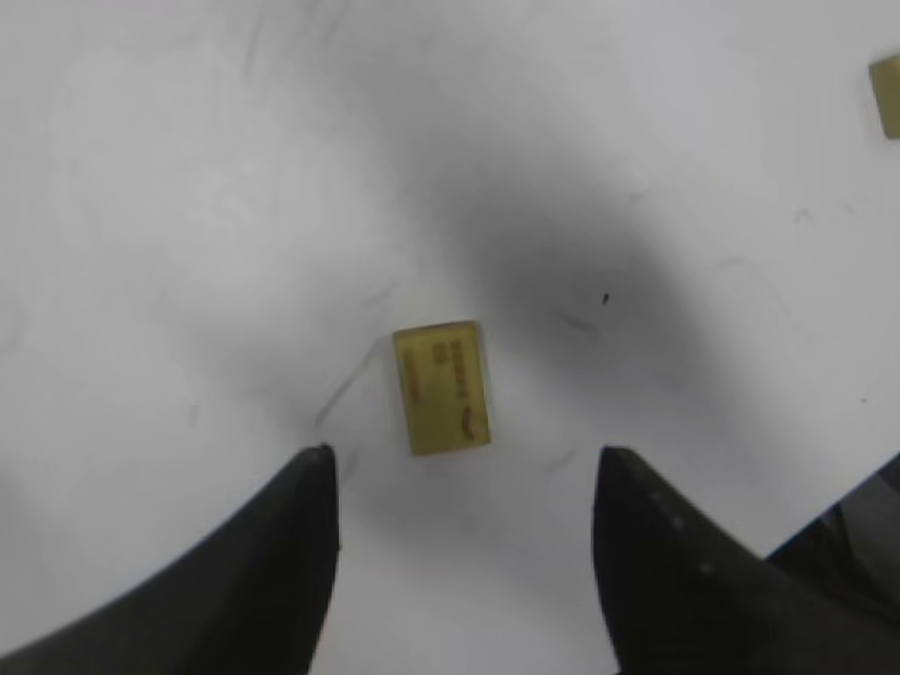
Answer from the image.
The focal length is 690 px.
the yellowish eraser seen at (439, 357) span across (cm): 2
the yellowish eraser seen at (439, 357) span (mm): 34
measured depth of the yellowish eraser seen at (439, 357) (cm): 19
